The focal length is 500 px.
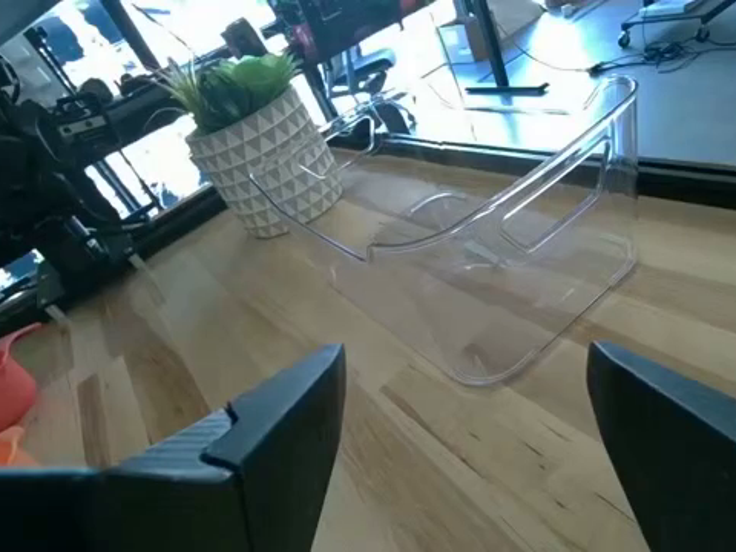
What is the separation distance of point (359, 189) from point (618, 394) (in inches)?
20.28

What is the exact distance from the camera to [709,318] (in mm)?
239

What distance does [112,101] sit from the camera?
100.0 cm

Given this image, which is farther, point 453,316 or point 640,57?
point 640,57

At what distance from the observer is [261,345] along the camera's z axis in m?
0.40

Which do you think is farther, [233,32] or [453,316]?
[233,32]

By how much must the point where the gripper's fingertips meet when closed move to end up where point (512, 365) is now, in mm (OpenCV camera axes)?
(59, 32, 167)

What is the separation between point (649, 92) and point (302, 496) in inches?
119.33

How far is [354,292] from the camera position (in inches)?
15.95

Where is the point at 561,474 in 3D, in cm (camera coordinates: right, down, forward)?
(8.7, 8.9, 21.2)

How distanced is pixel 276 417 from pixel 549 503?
7.10 inches

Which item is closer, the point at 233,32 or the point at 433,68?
the point at 233,32

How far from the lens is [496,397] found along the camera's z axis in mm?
261

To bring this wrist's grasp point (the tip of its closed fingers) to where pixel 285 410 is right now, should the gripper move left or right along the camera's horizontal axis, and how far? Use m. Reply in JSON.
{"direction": "left", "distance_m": 0.035}

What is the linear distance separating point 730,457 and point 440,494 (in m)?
0.19

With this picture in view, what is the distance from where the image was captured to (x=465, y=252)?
22.2 centimetres

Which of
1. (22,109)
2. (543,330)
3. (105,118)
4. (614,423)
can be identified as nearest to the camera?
(614,423)

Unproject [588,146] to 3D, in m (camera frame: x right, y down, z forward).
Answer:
(0.105, -0.062, 0.226)

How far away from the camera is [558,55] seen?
3449mm

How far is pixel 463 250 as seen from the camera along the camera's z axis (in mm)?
221

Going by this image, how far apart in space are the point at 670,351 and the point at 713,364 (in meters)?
0.02

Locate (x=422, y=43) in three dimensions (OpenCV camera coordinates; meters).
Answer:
(0.410, -1.724, 3.650)

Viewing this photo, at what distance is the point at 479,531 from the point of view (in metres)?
0.21

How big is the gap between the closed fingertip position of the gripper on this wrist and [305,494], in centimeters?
4.5

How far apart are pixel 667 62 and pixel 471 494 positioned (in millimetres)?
3323

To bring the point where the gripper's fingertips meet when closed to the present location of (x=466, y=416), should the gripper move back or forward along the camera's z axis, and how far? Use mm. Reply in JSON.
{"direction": "forward", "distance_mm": 154}

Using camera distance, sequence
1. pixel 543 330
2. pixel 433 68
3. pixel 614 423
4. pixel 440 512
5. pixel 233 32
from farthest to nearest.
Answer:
pixel 433 68 → pixel 233 32 → pixel 543 330 → pixel 440 512 → pixel 614 423
